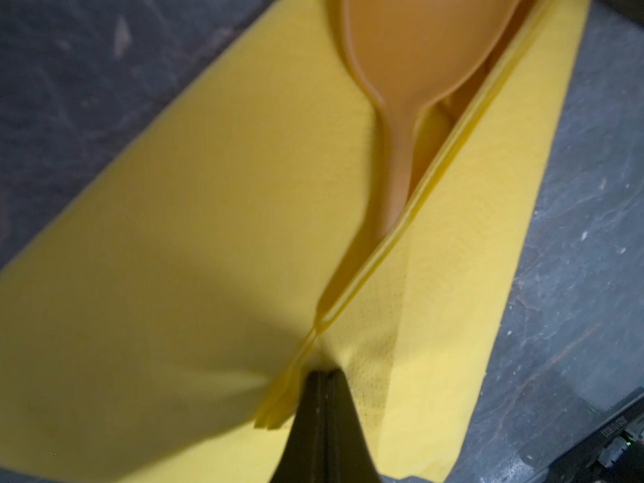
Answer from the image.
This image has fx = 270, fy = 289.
Input: Between the surface at (277,164) and the surface at (484,162), how far is it? No need to be exact. Don't use digits.
Output: six centimetres
Input: Between the surface at (350,316) and the surface at (204,241), how far is it? No need to be exact. Don't use digits.
Output: five centimetres
Input: Between the surface at (409,387) and the surface at (92,91), how far is it? No need to be exact. Don't use digits.
Output: thirteen centimetres
Input: Does the gap between the lens and the surface at (350,316) exceed 3 centimetres? (Y/N)
Output: Y
Input: Is the surface at (277,164) farther from the camera than the surface at (415,296)? (Y/N)
Output: N
